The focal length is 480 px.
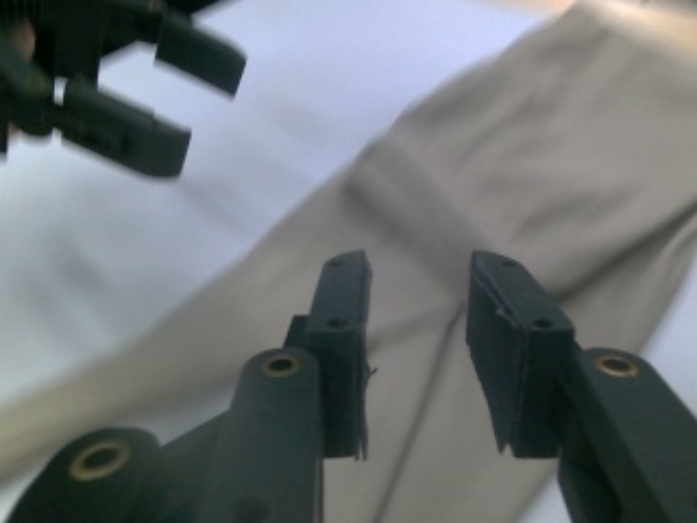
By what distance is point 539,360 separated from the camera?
0.229 feet

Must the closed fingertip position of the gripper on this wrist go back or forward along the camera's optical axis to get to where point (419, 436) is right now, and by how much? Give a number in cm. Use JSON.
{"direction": "forward", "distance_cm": 7.1}

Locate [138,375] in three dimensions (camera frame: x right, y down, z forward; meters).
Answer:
(-0.101, 0.055, 0.233)

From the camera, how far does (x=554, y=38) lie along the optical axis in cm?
34.2

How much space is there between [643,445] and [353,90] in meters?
0.335

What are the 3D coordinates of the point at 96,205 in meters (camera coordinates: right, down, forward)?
(-0.167, -0.037, 0.325)

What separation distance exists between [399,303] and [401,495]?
84mm

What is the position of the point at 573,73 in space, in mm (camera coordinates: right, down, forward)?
(152, -127, 310)

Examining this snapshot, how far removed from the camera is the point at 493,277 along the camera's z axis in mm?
88

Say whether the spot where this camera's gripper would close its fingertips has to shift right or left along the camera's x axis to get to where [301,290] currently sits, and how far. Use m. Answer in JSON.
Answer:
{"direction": "left", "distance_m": 0.039}

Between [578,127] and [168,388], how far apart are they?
0.874ft

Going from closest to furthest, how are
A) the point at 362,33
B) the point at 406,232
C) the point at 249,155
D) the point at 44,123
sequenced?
the point at 44,123 → the point at 406,232 → the point at 249,155 → the point at 362,33

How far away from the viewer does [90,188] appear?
339mm

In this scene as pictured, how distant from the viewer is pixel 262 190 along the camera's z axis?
0.299 meters

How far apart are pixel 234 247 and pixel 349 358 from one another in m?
0.213

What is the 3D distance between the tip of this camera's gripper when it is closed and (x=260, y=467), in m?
0.069

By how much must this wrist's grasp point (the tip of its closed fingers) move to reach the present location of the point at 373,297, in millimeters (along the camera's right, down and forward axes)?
(-3, 11, 116)

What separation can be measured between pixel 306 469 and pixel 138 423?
0.199 metres

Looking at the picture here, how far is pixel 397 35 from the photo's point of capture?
390 mm

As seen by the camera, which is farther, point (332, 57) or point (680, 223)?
point (332, 57)

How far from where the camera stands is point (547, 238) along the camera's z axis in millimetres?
229

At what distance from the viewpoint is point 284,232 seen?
27.1 cm

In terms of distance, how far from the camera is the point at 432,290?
0.733ft

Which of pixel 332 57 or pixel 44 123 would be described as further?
pixel 332 57

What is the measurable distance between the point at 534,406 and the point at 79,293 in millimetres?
273

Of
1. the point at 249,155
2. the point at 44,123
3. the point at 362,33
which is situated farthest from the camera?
the point at 362,33

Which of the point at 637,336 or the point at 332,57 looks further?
the point at 332,57
